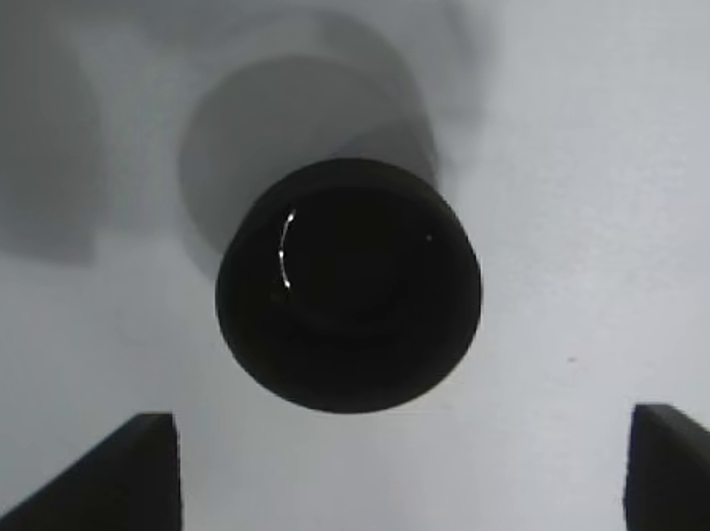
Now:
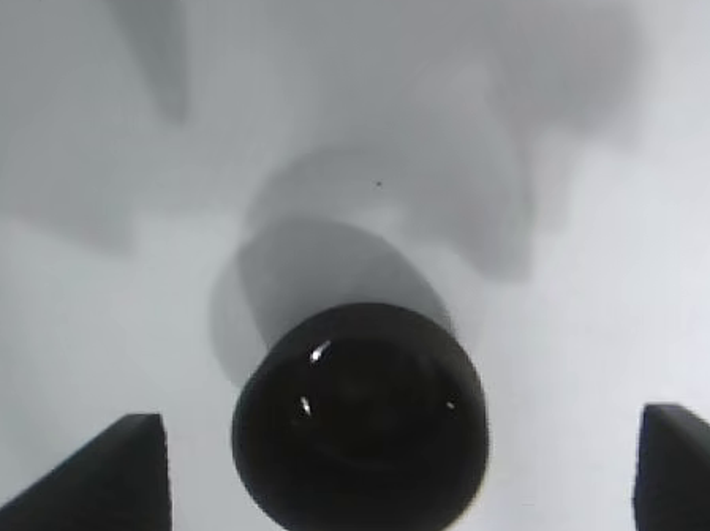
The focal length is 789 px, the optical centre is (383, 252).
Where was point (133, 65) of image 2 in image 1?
out of view
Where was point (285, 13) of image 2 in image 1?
out of view
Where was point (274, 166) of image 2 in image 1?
out of view
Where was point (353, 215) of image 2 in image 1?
out of view
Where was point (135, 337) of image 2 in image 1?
out of view
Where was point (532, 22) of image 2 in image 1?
out of view
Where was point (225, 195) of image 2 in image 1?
out of view
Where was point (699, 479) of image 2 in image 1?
on the gripper
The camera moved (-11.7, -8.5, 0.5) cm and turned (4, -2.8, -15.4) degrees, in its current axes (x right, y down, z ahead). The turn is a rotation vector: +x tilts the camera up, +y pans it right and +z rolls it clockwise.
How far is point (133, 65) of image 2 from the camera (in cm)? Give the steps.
Same point in image 1: out of view, so can't triangulate
Depth ~ 17.7 cm
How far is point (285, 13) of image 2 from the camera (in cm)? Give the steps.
Same point in image 1: out of view, so can't triangulate
Depth ~ 16.8 cm
